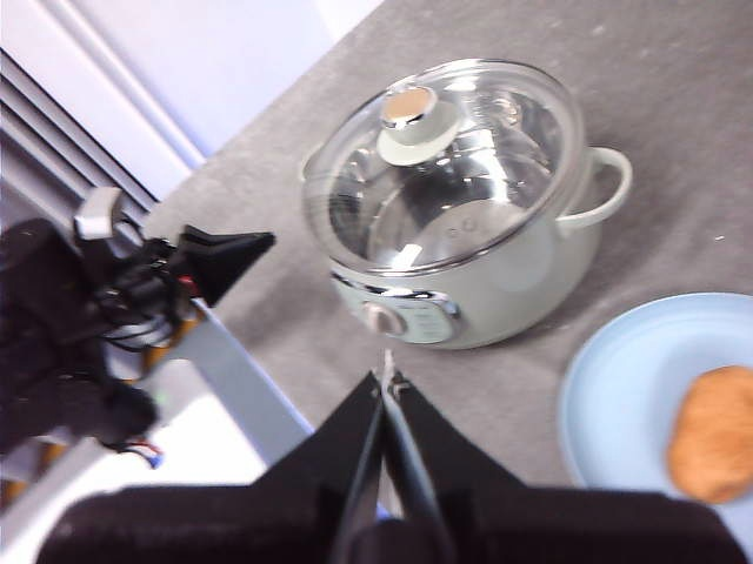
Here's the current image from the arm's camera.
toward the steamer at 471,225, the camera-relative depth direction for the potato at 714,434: farther
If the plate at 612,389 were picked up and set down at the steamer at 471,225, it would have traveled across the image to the left.
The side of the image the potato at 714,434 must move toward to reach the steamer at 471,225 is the left.
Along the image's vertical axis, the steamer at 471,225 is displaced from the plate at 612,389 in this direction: up.
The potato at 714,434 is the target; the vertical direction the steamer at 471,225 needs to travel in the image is down.
